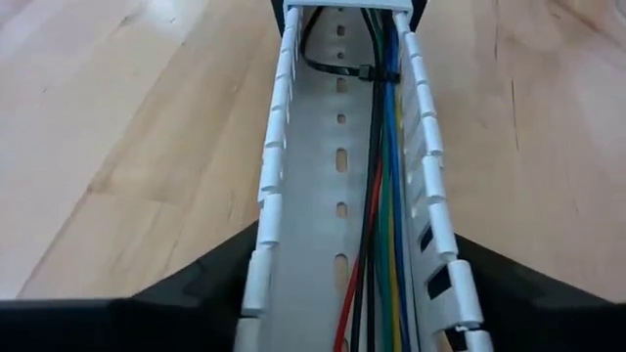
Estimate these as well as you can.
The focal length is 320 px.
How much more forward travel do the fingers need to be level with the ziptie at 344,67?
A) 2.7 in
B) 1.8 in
A)

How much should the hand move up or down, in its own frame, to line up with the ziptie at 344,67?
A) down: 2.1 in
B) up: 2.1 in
B)

